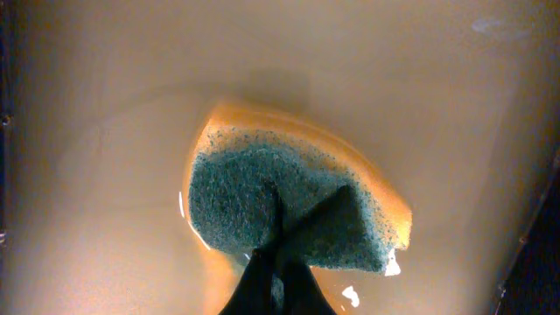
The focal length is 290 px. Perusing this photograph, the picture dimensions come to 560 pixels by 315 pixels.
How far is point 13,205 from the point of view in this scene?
0.091 meters

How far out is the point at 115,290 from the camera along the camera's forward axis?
0.333 ft

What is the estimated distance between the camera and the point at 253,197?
0.096 meters

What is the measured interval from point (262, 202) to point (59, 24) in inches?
3.14

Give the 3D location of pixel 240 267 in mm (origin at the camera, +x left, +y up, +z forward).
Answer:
(15, -39, 103)

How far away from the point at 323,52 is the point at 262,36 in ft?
0.063

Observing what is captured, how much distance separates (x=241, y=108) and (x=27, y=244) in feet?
0.279

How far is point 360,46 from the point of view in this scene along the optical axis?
88 mm

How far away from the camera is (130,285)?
0.102 m

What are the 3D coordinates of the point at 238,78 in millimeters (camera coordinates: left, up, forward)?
(14, 25, 89)

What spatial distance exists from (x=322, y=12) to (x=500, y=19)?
0.189ft

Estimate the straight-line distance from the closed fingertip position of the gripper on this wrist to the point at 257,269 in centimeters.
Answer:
2.3

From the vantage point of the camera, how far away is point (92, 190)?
0.093 meters

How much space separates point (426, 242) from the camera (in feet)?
0.346

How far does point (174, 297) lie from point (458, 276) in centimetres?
10.9

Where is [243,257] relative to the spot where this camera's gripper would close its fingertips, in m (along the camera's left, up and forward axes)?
(0.013, -0.001, 0.005)

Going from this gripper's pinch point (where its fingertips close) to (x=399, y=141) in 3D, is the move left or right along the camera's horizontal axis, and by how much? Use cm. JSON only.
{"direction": "right", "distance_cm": 4.1}

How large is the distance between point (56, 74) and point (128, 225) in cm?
5.2

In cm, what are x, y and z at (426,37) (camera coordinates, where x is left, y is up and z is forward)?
(-4.6, 3.8, 8.9)

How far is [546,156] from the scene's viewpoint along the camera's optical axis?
0.102 m

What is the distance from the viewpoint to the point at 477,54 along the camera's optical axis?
0.092 metres
